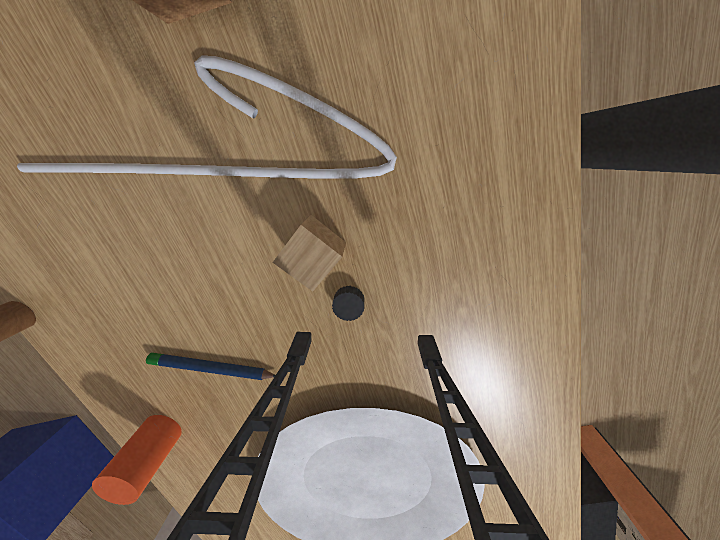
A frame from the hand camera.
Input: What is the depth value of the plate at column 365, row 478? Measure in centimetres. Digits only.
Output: 32.0
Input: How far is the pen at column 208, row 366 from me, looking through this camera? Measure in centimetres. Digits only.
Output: 25.8
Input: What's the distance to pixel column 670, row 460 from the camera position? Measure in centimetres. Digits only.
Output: 154.1
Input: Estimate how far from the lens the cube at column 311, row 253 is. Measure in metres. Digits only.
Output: 0.187
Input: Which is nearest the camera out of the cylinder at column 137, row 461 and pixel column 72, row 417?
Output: cylinder at column 137, row 461
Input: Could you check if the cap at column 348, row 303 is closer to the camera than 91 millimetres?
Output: no
